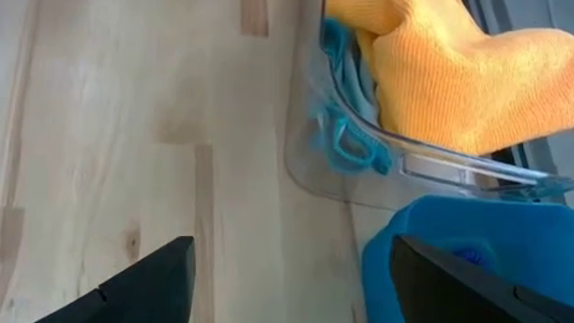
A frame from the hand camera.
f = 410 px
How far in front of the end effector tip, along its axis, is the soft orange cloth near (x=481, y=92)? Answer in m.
0.114 m
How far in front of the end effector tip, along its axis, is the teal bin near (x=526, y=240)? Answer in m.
0.140 m
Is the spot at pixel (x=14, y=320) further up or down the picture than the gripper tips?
Down
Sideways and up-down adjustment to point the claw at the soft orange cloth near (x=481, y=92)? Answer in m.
0.101 m right, 0.029 m up
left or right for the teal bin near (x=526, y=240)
Right
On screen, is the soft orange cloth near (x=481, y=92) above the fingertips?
Yes
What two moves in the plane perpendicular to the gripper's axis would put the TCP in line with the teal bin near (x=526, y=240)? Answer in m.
0.162 m right, 0.069 m down
